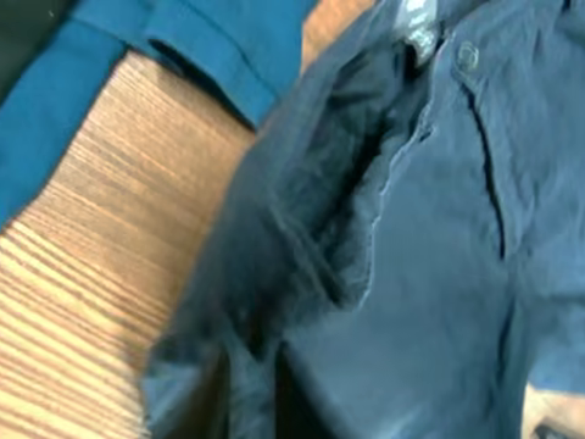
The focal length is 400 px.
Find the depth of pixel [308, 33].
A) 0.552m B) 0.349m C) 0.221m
C)
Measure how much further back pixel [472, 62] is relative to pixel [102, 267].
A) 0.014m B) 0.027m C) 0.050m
C)
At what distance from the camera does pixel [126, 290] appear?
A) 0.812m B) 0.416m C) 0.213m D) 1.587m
C)
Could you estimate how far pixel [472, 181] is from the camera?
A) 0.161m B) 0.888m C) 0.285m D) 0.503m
C)
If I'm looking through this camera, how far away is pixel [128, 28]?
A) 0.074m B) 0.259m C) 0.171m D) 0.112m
C)
